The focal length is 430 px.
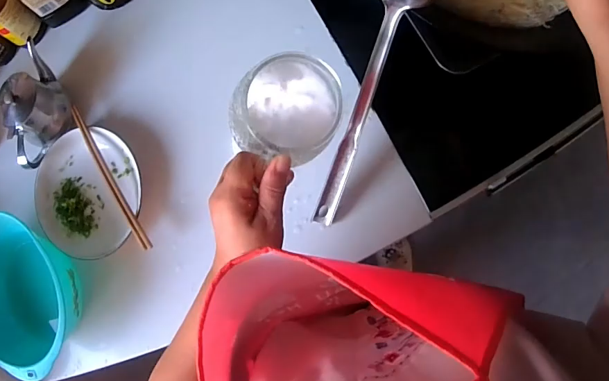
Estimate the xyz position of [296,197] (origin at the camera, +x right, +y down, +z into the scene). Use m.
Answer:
(-0.010, 0.009, 0.547)

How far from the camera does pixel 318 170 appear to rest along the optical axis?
21.30 inches

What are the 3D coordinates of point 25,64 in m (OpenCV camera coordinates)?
(-0.478, -0.195, 0.591)

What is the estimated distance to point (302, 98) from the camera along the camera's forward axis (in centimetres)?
38.1

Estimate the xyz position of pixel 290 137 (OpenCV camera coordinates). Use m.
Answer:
(-0.013, -0.050, 0.397)

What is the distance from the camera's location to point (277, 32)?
1.868 feet

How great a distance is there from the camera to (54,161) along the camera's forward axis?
55.5cm

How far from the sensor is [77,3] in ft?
1.885

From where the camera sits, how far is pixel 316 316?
1.427 feet

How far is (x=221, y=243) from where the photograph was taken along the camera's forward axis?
34.6cm

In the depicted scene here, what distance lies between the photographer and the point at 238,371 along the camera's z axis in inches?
16.08

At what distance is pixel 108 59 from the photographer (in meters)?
0.587

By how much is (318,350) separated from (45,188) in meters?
0.465
